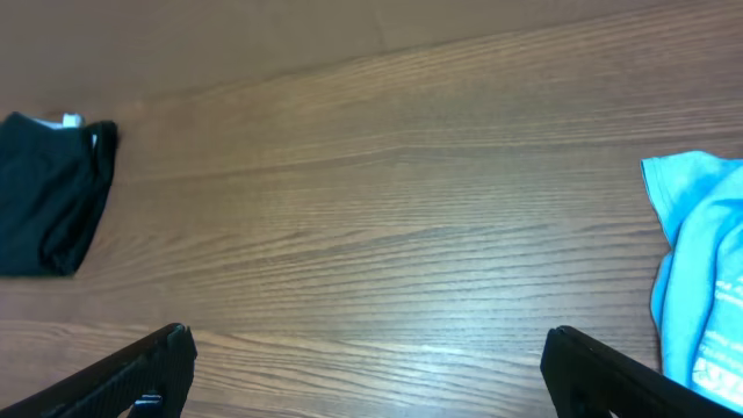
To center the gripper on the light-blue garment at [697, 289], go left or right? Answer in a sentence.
In the photo, the light-blue garment at [697, 289] is found to the right of the gripper.
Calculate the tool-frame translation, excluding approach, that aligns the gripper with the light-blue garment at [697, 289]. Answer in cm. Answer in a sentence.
To center the light-blue garment at [697, 289] on the tool axis, the gripper moves 25.4cm to the right and 10.7cm down.
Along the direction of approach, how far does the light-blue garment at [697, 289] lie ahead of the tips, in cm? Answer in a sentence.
Along the tool axis, the light-blue garment at [697, 289] sits beyond the tool tip by 16.6cm.
